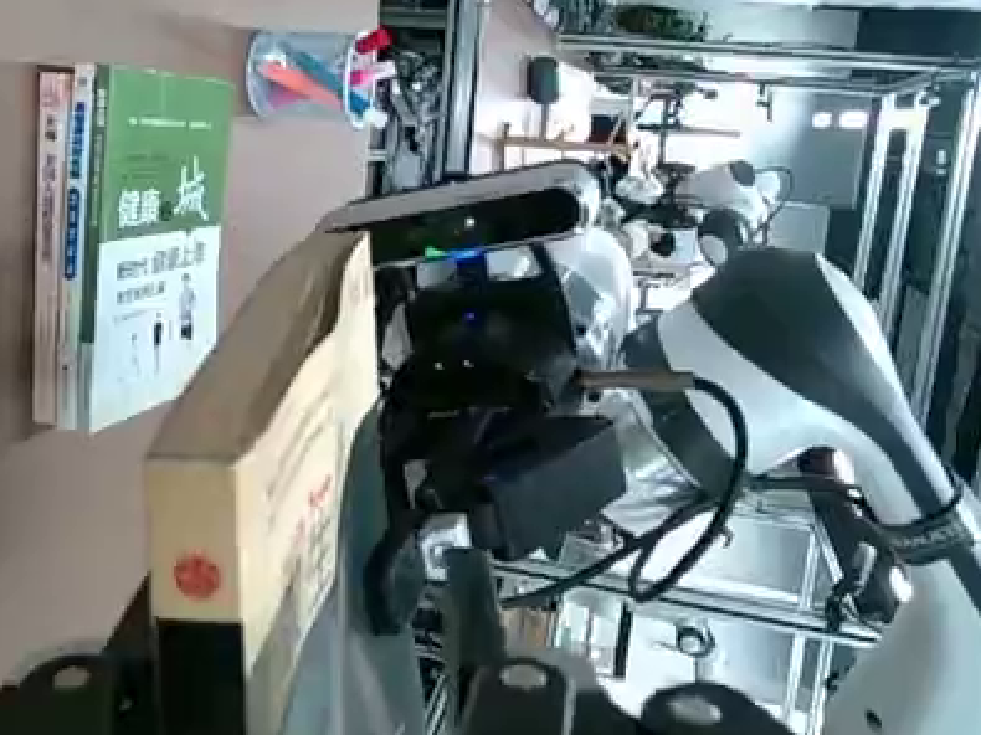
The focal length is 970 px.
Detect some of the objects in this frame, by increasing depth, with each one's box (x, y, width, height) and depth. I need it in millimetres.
1. white book: [57, 65, 40, 365]; 592 mm
2. white book: [32, 70, 40, 355]; 597 mm
3. green book: [79, 65, 157, 367]; 657 mm

